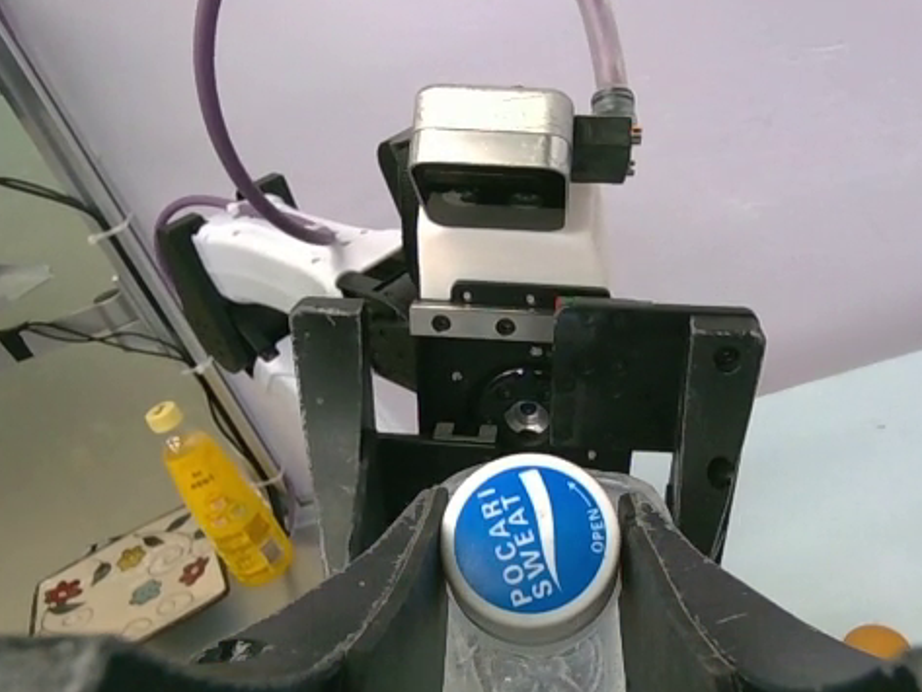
If the large bottle @ (232,513) had to be moved to sit on the centre marker, should it go right or left?
(A) right (B) left
Answer:
(A)
Measuring sideways from the large bottle @ (232,513), which edge of the frame, right or left, could a ruler reach in the shortest distance?
(A) right (B) left
Answer:
(B)
